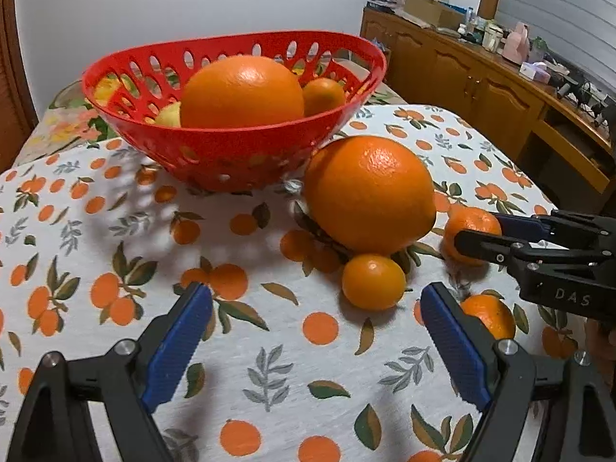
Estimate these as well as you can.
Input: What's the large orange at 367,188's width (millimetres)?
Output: Looks like 73 millimetres.
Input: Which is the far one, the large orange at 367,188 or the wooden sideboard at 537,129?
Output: The wooden sideboard lies farther out.
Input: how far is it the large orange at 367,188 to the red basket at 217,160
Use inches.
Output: Roughly 3.4 inches in a straight line.
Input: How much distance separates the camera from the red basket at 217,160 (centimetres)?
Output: It's 16.2 centimetres away.
